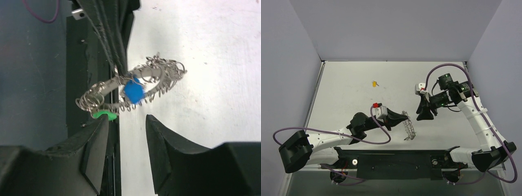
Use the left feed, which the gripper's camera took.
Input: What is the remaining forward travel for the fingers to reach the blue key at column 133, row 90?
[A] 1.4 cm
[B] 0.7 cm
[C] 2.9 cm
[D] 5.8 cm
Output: [C] 2.9 cm
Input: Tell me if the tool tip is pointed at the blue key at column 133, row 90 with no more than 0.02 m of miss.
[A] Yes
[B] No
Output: [A] Yes
